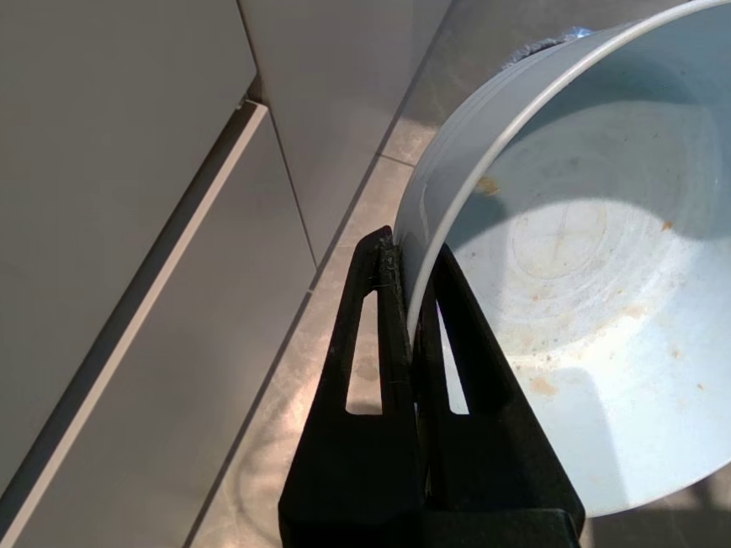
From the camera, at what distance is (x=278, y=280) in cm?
53.5

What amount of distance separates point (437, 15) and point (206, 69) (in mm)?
585

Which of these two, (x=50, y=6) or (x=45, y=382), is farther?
(x=45, y=382)

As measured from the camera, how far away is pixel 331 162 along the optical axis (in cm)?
56.6

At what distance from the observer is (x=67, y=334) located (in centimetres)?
26.1

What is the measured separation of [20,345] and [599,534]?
664 mm

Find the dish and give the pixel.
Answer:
[656, 250]

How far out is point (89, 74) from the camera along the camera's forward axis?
21.8cm

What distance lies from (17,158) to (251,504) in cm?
56.9

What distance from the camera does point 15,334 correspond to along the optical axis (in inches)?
9.04

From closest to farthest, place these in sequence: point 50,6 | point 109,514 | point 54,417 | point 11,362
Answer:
point 50,6 → point 11,362 → point 54,417 → point 109,514

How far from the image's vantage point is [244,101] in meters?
0.365

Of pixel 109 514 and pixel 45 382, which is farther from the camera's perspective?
pixel 109 514

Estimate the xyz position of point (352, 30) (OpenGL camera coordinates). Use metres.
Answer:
(-0.011, 0.216, -0.482)

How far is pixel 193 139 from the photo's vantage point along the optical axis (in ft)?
0.996

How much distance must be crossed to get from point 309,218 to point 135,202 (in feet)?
0.974

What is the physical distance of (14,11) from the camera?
0.179m

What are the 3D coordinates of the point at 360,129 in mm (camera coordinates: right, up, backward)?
(-5, 165, -624)
